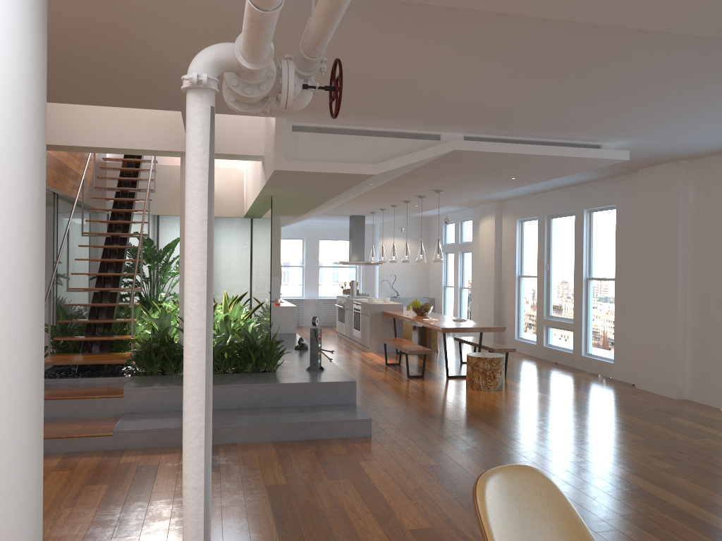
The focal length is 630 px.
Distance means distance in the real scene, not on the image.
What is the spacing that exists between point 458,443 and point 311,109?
2.98 m

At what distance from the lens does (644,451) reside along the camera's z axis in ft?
16.5

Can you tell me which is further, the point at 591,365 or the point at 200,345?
the point at 591,365

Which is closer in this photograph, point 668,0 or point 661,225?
point 668,0

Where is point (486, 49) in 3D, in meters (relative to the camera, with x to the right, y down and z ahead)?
(0.71, -1.26, 3.57)

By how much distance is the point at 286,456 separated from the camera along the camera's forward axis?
15.7 ft

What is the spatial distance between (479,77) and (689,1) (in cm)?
153

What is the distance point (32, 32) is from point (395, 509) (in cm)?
308

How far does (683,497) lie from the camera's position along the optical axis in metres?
4.01

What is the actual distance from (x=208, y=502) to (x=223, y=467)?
7.22 feet

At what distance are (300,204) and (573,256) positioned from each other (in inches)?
168

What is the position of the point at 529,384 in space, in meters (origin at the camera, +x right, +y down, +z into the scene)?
(2.13, 1.44, 7.90)

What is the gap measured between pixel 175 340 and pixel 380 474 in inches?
139

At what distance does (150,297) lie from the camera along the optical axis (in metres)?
9.11

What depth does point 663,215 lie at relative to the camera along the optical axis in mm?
7314

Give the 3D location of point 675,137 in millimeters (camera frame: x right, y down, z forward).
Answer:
(2930, -1246, 5832)

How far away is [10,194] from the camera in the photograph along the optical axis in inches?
80.3

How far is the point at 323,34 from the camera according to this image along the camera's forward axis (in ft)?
8.11

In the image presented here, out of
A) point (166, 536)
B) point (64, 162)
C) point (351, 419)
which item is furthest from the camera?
point (64, 162)

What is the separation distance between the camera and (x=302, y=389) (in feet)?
19.2

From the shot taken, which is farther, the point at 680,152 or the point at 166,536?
the point at 680,152

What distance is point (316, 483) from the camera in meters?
4.19

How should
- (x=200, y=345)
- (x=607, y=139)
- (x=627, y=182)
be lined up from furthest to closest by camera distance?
(x=627, y=182), (x=607, y=139), (x=200, y=345)
